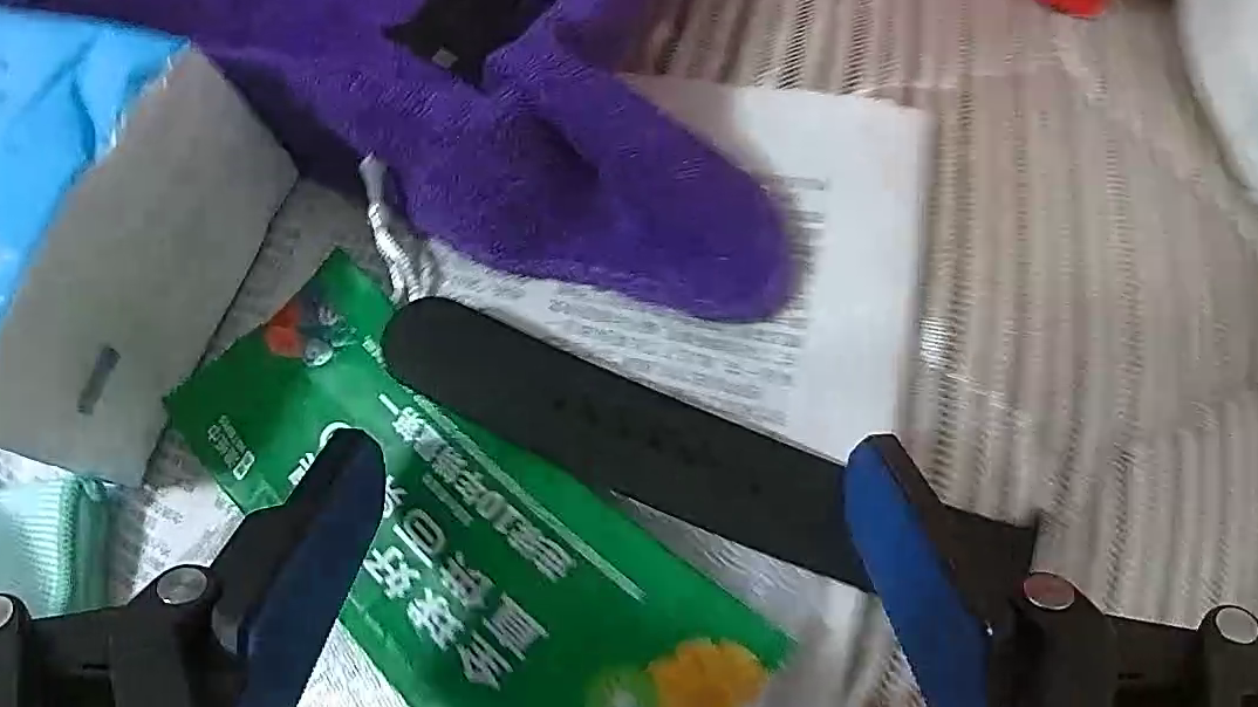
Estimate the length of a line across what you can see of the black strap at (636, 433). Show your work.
Physical size ≈ 2.1 cm
Edges: (611, 493), (655, 390)
Apparent size = sqrt((655 - 611)^2 + (493 - 390)^2) = 112 px
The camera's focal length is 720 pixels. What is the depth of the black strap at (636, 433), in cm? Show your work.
Distance = focal length * physical size / apparent size = 720 * 2.1 / 112 = 13.5 cm
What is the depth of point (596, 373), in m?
0.134
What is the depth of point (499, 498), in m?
0.121
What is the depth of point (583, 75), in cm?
12.6
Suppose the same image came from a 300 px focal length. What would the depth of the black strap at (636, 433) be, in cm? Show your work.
Distance = focal length * physical size / apparent size = 300 * 2.1 / 112 = 5.6 cm
